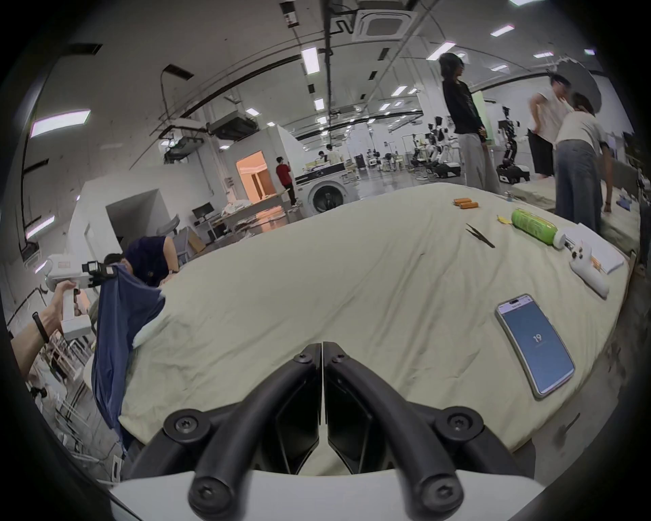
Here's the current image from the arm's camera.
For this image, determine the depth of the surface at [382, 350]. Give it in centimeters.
23.6 cm.

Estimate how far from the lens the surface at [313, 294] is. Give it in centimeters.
40.8 cm.

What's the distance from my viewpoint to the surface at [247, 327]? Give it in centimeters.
37.3 cm.

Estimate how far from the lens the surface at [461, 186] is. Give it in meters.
0.827 m.

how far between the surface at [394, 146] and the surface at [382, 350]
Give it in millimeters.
8495 mm.

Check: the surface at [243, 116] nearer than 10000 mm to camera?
Yes.

